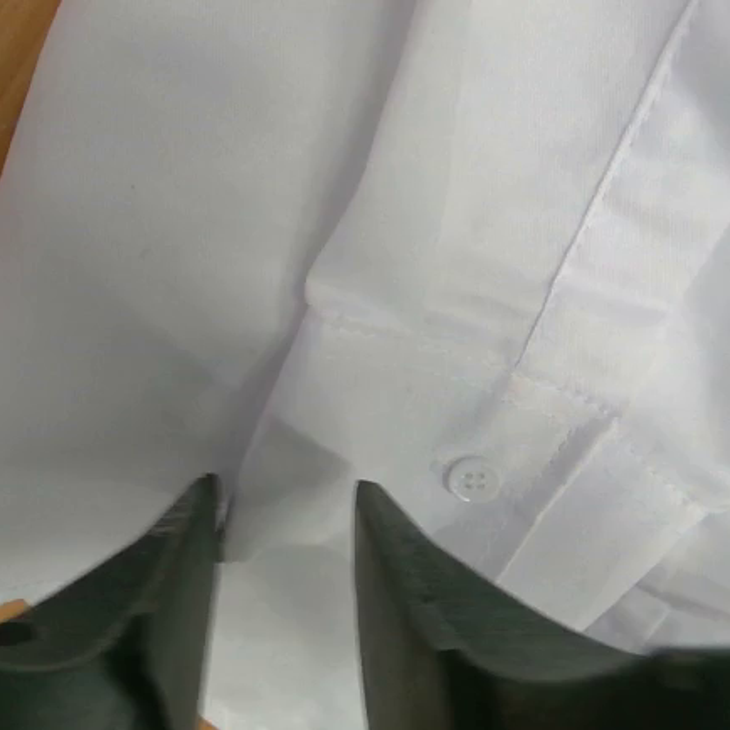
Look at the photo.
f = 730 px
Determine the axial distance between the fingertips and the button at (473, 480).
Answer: Approximately 7 millimeters.
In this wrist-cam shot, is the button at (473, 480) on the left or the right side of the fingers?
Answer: Right.
